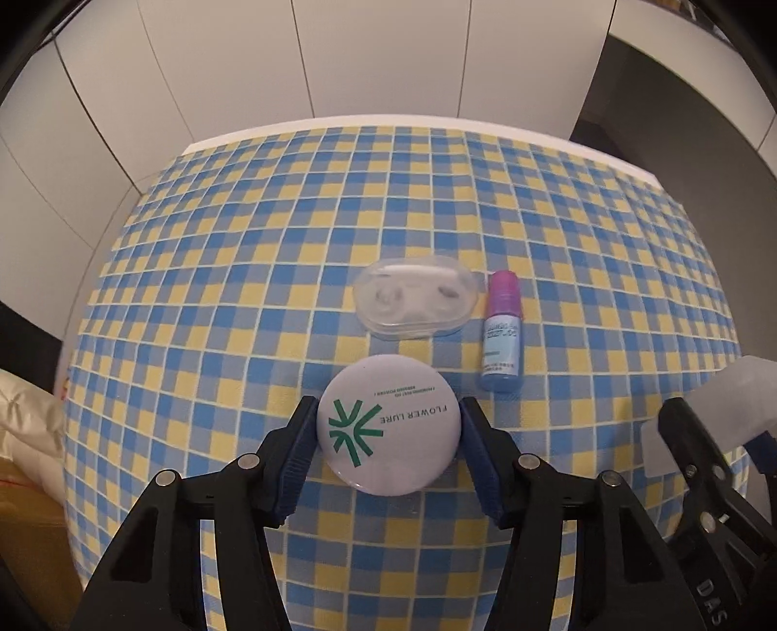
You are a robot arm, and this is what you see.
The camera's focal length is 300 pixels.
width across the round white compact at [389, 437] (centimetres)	5.2
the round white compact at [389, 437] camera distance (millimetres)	97
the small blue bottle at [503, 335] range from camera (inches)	4.4
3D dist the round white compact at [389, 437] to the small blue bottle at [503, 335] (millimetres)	58
